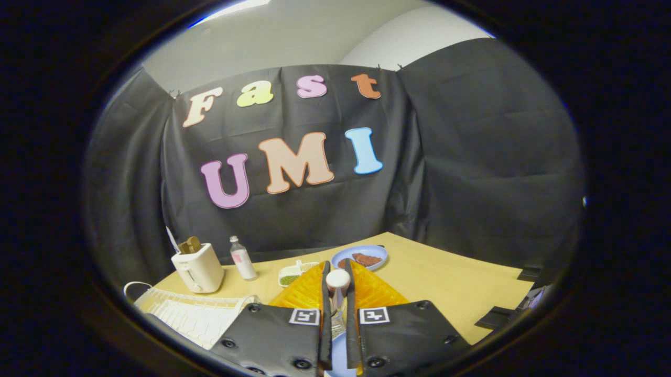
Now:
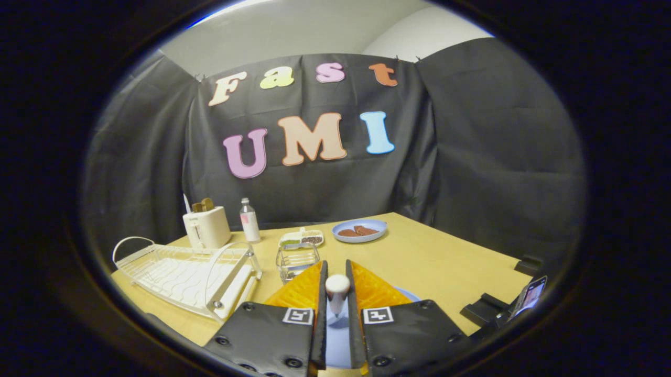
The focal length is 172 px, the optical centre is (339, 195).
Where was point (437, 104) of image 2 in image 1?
[421, 115]
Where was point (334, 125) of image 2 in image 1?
[319, 146]
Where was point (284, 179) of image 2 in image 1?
[270, 208]
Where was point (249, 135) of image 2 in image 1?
[229, 161]
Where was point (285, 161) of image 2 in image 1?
[270, 189]
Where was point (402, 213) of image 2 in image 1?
[396, 232]
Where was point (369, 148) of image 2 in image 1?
[357, 169]
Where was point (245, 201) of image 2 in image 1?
[234, 239]
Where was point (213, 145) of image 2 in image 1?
[191, 172]
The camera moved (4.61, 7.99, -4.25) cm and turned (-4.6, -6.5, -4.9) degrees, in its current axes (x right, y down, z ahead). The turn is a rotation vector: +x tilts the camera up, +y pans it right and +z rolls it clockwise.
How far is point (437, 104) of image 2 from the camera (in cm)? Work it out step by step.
Same point in image 1: (421, 115)
Lens distortion: too large to triangulate
Depth by eye ≈ 87.2 cm
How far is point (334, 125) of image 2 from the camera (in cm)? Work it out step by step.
Same point in image 1: (319, 146)
Lens distortion: too large to triangulate
Depth by eye ≈ 95.1 cm
